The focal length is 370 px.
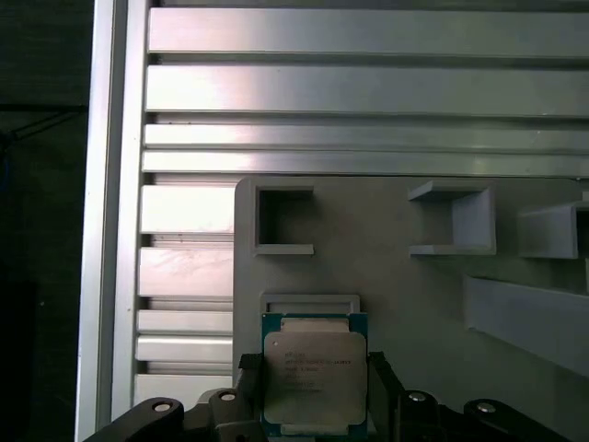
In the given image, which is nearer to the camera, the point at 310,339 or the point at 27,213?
the point at 310,339

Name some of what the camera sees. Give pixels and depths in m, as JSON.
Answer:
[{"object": "cpu", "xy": [316, 376], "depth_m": 0.151}]

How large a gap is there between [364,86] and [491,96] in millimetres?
84

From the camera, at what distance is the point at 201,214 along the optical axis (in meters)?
0.235

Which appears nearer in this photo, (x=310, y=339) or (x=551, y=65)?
(x=310, y=339)

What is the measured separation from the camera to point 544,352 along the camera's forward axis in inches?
6.11

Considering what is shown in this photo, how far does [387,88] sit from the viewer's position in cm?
23.8

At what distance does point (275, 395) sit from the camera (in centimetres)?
15.0

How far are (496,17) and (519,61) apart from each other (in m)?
0.033

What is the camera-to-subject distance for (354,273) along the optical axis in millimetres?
224

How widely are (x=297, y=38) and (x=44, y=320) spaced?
1193mm

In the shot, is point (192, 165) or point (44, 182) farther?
point (44, 182)

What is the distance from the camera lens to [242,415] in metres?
0.099

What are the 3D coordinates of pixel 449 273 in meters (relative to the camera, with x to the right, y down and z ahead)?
(0.097, 0.030, 0.224)

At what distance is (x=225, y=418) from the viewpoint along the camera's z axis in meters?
0.097

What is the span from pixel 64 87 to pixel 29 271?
576mm

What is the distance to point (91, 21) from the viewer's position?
3.764ft

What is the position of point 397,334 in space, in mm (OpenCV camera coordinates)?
(64, 67, 222)
